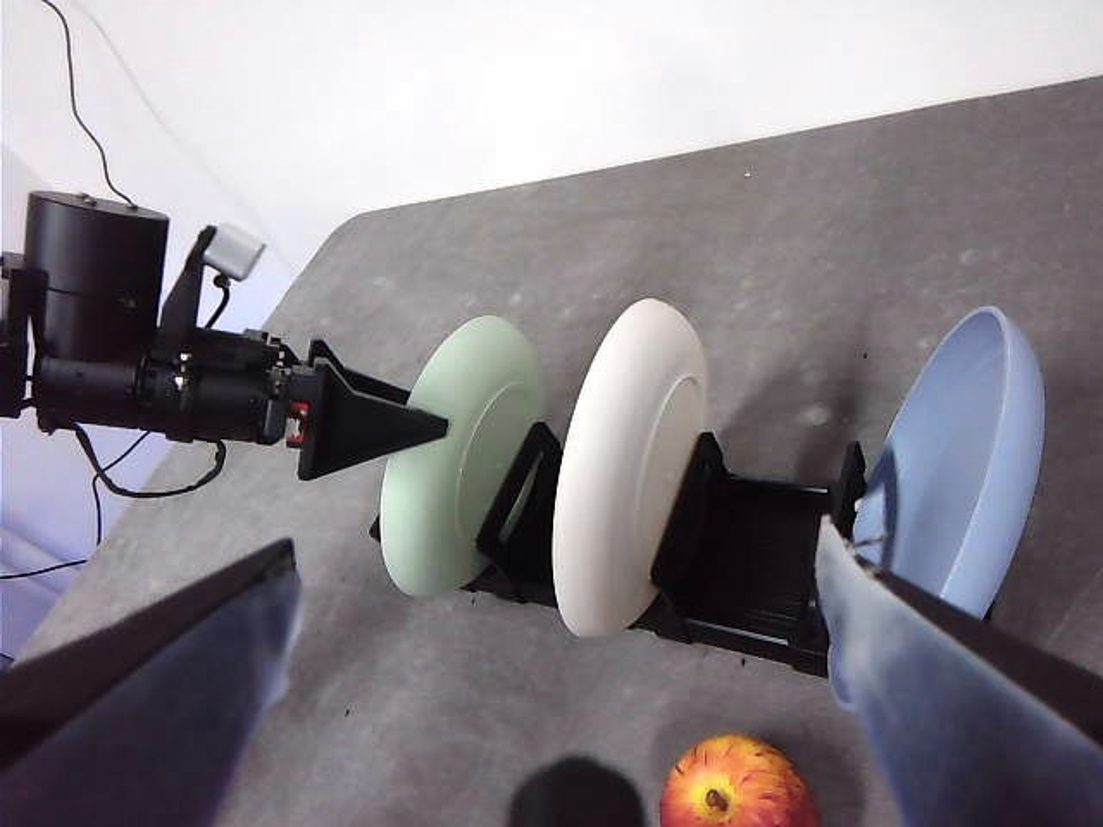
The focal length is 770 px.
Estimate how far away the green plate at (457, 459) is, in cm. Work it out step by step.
Real size ≈ 18.6 cm
Edges: (405, 593), (506, 320)
Size in the image = sqrt((506 - 405)^2 + (593 - 320)^2) = 291 px
Depth = focal length * real size / size in the image = 770 * 18.6 / 291 = 49.2 cm
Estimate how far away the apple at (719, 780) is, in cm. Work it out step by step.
Real size ≈ 6.6 cm
Edges: (666, 780), (803, 780)
Size in the image = 803 - 666 = 137 px
Depth = focal length * real size / size in the image = 770 * 6.6 / 137 = 37.1 cm
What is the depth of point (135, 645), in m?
0.090
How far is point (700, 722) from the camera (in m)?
0.457
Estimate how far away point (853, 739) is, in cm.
41.4
